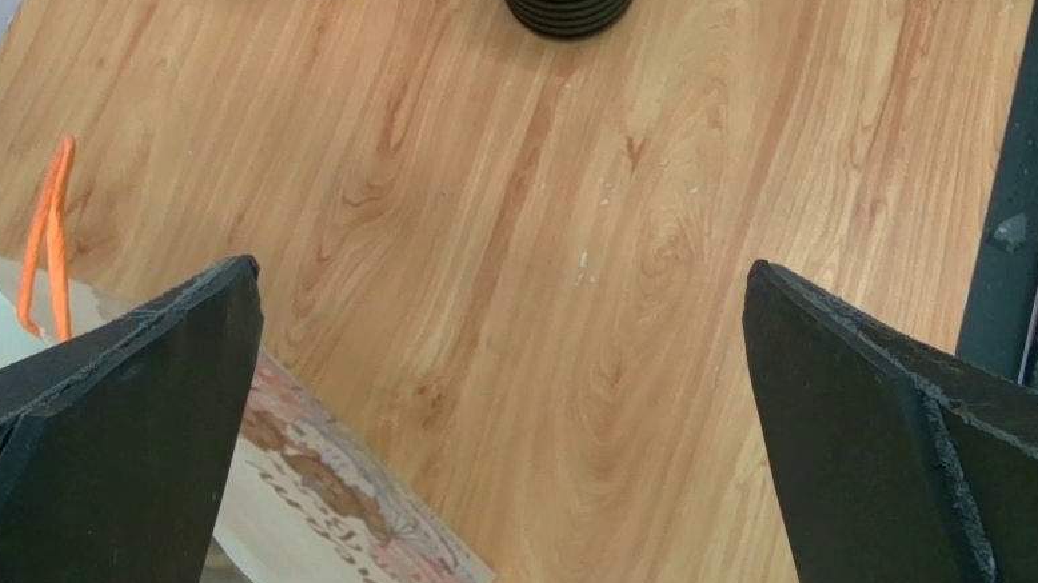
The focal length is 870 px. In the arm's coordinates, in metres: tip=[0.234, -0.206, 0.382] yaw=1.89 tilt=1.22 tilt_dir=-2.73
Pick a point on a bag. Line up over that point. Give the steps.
Bag: pixel (340, 574)
Going straight down, the gripper lands at: (658, 426)
Error right in the image ≈ -0.101 m
Error up in the image ≈ -0.064 m
Image right, in the arm's axes = (cos(yaw), sin(yaw)) = (cos(1.89), sin(1.89)) = (-0.314, 0.949)
Image up, in the arm's axes = (-sin(yaw), cos(yaw)) = (-0.949, -0.314)
Move = error right × image right + error up × image up = -0.101 × (-0.314, 0.949) + (-0.064) × (-0.949, -0.314) = (0.092, -0.076) m
Target = tip + move = (0.234, -0.206) + (0.092, -0.076) = (0.326, -0.282) m
Distance to move = √(0.092² + (-0.076)²) = 0.119 m
Lined up to begin with (within 0.02 m)? 0.119 ≥ 0.02, so no
